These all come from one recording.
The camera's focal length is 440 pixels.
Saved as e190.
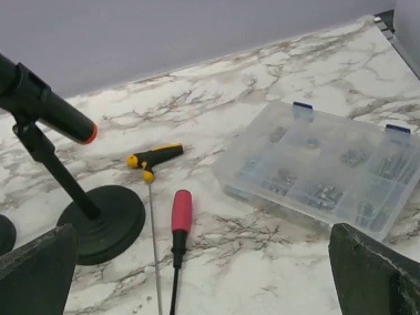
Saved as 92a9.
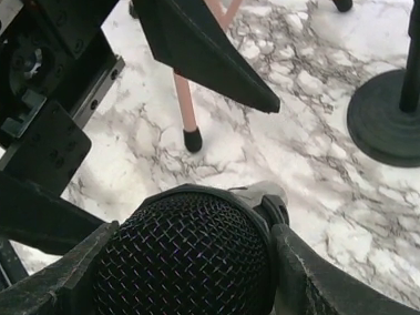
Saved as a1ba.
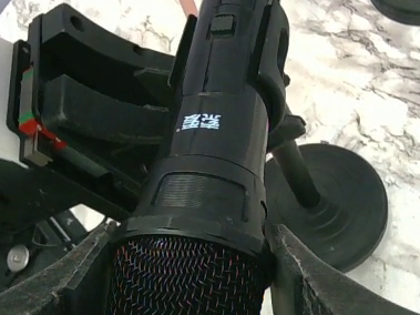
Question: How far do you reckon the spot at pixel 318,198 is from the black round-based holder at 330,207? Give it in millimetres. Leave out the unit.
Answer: 11

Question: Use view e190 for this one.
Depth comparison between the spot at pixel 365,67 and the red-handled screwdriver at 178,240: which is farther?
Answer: spot at pixel 365,67

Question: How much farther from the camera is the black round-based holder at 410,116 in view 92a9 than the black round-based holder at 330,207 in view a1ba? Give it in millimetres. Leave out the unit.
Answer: 82

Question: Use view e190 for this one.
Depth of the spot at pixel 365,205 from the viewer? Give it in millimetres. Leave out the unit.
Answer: 402

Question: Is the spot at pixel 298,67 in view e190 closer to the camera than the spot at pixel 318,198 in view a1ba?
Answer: No

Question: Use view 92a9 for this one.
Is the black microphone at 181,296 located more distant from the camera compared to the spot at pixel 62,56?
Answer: No

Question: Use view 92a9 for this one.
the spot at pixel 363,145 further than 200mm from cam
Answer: Yes

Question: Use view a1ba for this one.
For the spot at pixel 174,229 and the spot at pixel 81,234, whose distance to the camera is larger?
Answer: spot at pixel 81,234

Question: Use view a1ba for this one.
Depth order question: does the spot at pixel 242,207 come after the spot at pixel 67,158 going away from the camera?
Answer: No

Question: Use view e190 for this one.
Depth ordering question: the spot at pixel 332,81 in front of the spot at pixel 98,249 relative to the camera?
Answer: No

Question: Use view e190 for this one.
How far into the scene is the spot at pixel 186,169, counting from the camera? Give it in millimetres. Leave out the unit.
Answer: 567

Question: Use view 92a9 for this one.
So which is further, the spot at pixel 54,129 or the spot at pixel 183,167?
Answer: spot at pixel 183,167

